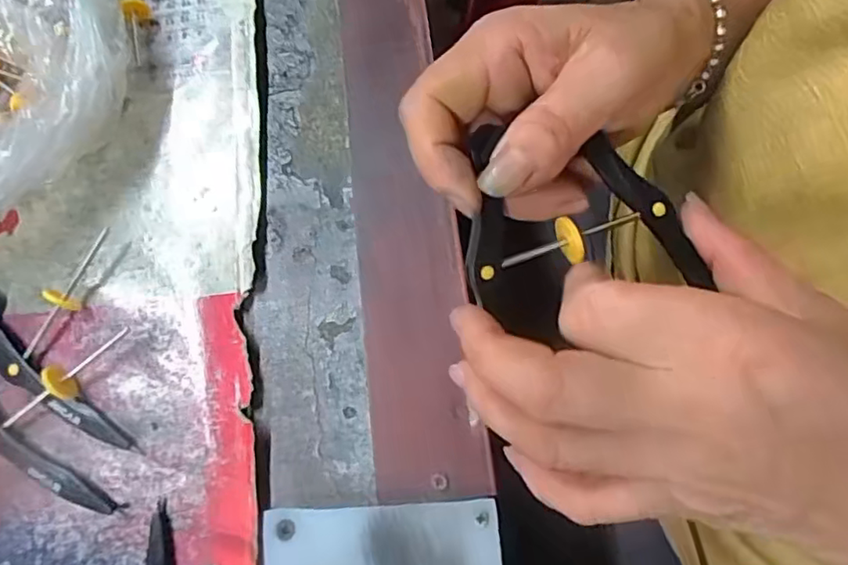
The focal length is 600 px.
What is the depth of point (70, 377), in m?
0.260
